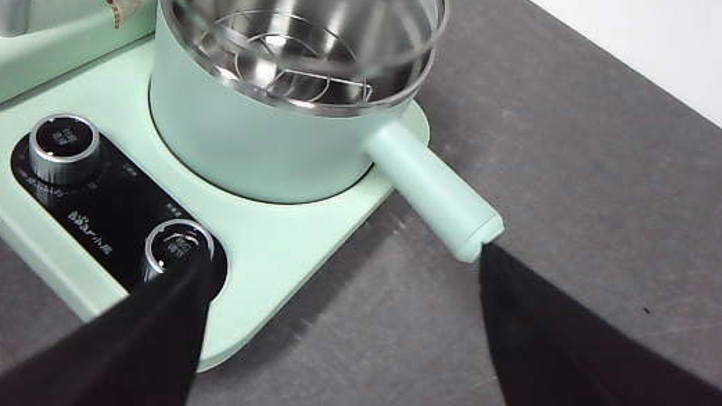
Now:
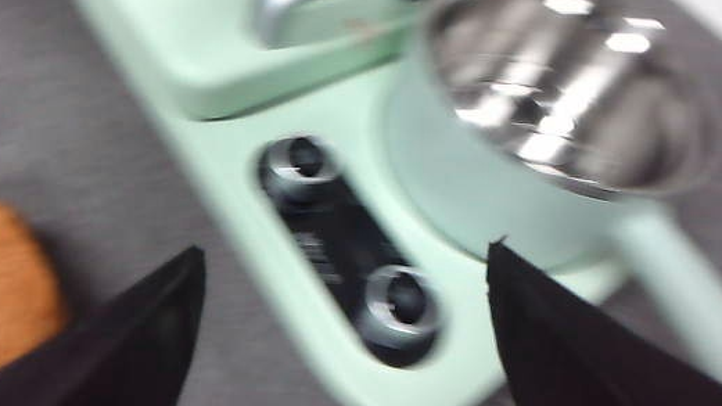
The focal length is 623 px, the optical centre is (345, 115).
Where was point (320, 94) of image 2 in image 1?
[83, 76]
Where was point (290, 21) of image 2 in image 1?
[27, 6]
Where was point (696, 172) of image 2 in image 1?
[417, 81]
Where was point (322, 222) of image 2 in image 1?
[90, 199]
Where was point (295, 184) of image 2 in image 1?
[57, 165]
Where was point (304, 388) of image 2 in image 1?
hidden
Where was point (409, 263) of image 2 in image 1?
[190, 217]
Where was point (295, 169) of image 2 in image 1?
[54, 150]
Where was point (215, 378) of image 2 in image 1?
hidden
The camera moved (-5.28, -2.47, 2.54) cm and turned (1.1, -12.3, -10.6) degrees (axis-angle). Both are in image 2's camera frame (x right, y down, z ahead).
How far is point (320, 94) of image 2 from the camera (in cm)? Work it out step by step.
Match in image 1: (83, 76)
Lens distortion: small
Without the rotation = (83, 76) rotated by (-1.1, 12.3, 10.6) degrees = (239, 57)
Disparity in x = 239 - 320 = -81 px
Pixels from centre = 239 - 345 = -106 px
Depth = (focal length * move right - pixels from centre * move ahead) / disparity = (623 * (-5.28) - (-106) * 2.54) / (-81) = (-3289.44 - (-269.24)) / (-81) = -3020.2 / (-81) = 37.3 cm
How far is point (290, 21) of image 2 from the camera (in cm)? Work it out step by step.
Match in image 1: (27, 6)
Lens distortion: small
Without the rotation = (27, 6) rotated by (-1.1, 12.3, 10.6) degrees = (203, -14)
Disparity in x = 203 - 290 = -87 px
Pixels from centre = 203 - 345 = -142 px
Depth = (focal length * move right - pixels from centre * move ahead) / disparity = (623 * (-5.28) - (-142) * 2.54) / (-87) = (-3289.44 - (-360.68)) / (-87) = -2928.76 / (-87) = 33.7 cm
